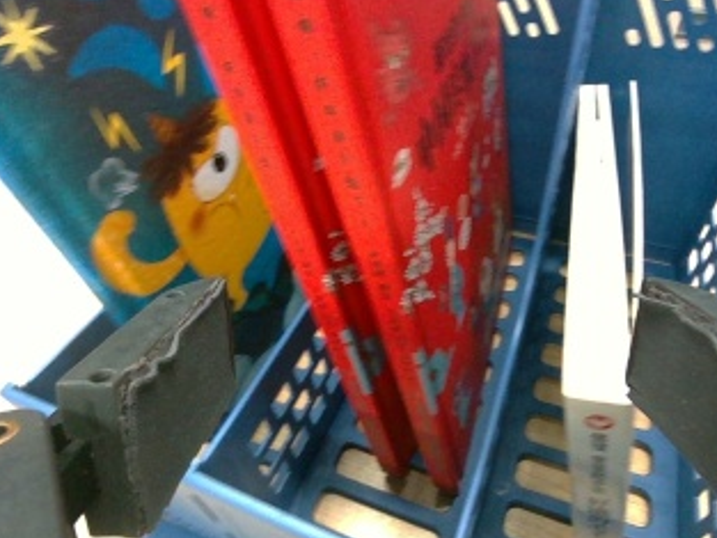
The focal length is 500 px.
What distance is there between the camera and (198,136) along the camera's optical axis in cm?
20.0

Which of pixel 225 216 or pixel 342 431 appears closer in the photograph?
pixel 225 216

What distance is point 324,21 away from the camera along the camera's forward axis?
3.60 inches

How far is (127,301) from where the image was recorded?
18.3 cm

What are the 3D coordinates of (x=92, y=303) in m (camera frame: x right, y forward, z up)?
(-0.180, 0.348, -0.024)

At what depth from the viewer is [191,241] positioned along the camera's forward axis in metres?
0.204

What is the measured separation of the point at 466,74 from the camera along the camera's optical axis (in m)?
0.185

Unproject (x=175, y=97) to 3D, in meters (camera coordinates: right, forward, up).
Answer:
(-0.068, 0.189, 0.064)

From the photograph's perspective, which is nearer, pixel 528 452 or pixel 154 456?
pixel 154 456

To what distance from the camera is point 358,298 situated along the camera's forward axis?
165mm

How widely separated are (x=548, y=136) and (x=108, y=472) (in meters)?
0.286

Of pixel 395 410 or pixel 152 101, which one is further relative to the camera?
pixel 395 410

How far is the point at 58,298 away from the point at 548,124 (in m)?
0.343

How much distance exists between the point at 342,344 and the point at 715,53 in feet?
0.740

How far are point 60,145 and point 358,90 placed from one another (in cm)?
10.3

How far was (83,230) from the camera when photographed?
0.165 metres

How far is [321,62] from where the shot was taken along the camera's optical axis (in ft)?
0.317
